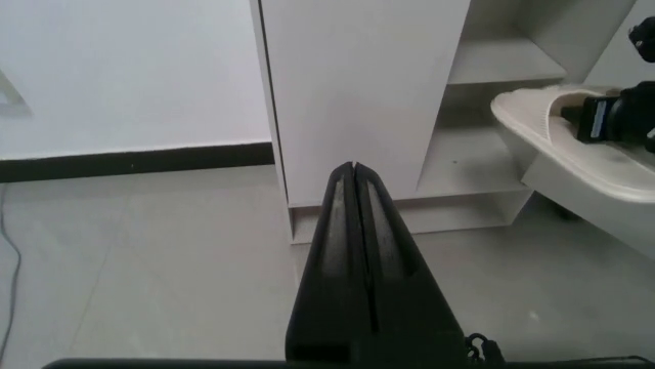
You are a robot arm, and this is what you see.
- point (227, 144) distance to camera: 71.5 centimeters.
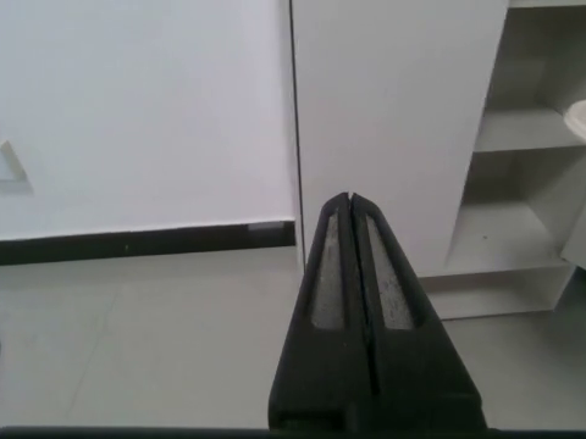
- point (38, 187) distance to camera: 73.0 centimeters.
